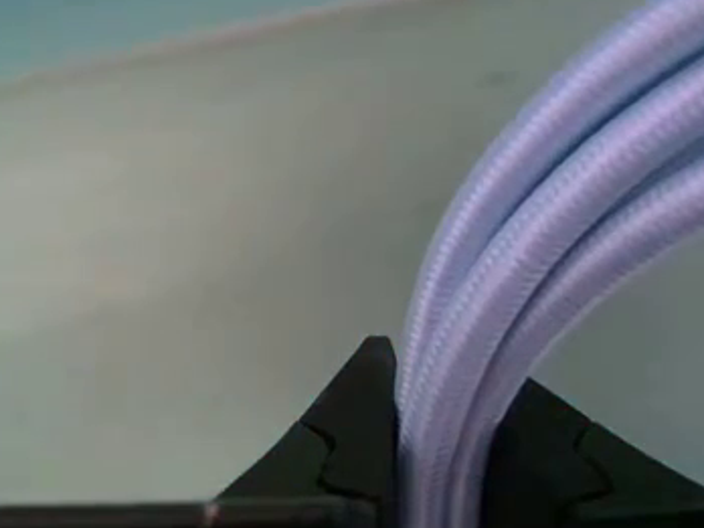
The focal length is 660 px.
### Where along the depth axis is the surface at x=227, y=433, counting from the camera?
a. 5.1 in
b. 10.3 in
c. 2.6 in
a.

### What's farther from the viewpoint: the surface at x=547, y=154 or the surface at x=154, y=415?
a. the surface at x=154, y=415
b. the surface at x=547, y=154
a.

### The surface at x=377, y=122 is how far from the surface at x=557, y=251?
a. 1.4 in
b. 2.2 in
b.

